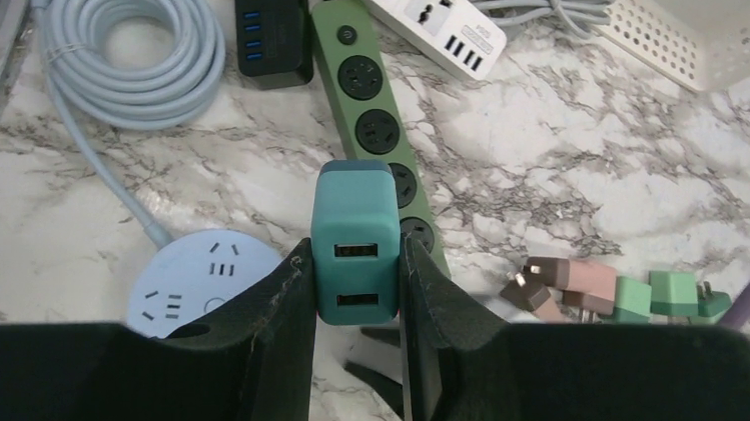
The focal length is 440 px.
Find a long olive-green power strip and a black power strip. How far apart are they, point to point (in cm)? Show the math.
Long olive-green power strip: pixel (370, 99), depth: about 34.5 cm
Black power strip: pixel (270, 9), depth: about 31.6 cm
Difference in the image plane: about 9.4 cm
Depth difference = 34.5 - 31.6 = 2.9 cm
Total distance = sqrt(difference in the image plane^2 + depth difference^2) = sqrt(9.4^2 + 2.9^2) = 9.8 cm
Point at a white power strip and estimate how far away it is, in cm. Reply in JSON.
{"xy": [426, 4], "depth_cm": 34.9}
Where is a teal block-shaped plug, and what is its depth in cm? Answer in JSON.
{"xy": [355, 199], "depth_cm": 13.7}
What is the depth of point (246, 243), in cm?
30.3
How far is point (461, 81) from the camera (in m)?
0.410
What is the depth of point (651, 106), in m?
0.495
